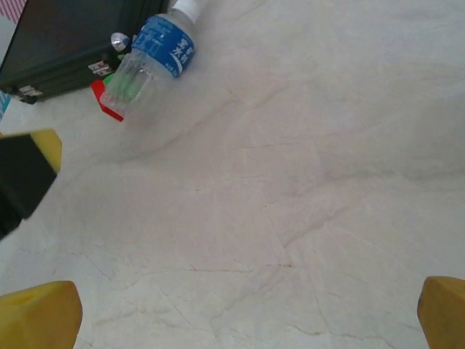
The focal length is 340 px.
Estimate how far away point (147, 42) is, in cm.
38.3
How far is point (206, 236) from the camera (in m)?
0.33
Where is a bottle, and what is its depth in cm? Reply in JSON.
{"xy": [163, 48], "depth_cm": 38.4}
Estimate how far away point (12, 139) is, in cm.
22.2
